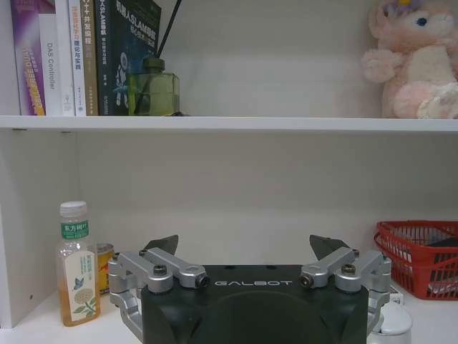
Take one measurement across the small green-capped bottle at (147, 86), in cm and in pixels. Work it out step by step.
Actual span ≈ 9.3 cm
Edge pixels: (128, 86), (179, 86)
Span in the image = 179 − 128 = 51 px
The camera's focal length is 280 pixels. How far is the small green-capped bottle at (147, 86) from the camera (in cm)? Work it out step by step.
Distance from the camera = focal length × actual span ÷ span in the image = 280 × 9.3 ÷ 51 = 51.1 cm
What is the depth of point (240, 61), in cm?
64.4
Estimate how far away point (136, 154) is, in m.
0.667
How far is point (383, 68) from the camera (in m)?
0.546
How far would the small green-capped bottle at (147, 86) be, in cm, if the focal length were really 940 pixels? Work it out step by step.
Distance from the camera = focal length × actual span ÷ span in the image = 940 × 9.3 ÷ 51 = 171.4 cm
